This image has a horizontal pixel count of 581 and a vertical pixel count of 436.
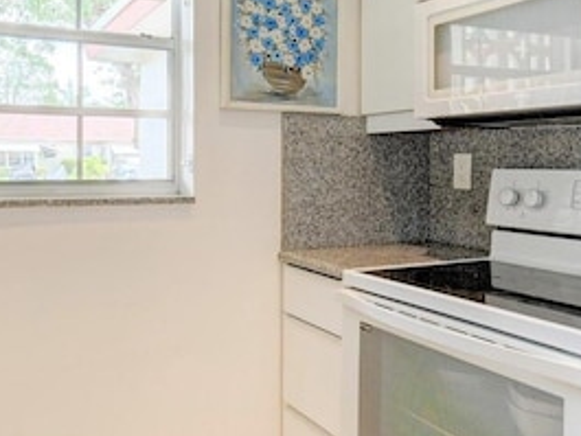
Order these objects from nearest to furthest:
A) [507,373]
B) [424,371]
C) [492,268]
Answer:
[507,373]
[424,371]
[492,268]

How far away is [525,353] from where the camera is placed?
1.21 metres

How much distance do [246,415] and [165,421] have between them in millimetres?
279

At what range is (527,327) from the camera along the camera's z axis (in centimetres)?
122

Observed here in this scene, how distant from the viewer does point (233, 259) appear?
6.73 ft

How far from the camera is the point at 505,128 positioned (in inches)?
78.5

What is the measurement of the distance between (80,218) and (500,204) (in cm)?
129

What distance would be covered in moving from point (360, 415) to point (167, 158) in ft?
3.18

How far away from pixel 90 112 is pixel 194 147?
0.34m

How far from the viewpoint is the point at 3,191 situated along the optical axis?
1762mm

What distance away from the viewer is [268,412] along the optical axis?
2159 millimetres

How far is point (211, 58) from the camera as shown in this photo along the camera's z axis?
1.95m

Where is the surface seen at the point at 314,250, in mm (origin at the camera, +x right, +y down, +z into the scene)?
(81, 104, 2151)

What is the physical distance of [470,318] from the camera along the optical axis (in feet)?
4.43

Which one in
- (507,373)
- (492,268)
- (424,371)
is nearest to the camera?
(507,373)

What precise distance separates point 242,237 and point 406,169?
0.71 m

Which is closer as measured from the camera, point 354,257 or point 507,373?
point 507,373

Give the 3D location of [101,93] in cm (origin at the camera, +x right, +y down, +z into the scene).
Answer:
(-60, -40, 189)

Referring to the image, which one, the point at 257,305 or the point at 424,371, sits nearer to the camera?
the point at 424,371

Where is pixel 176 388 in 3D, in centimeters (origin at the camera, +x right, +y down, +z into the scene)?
(-36, 53, 199)

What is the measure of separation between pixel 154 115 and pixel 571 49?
4.03ft

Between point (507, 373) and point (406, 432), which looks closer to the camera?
point (507, 373)

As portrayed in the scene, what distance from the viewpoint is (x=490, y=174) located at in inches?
83.6
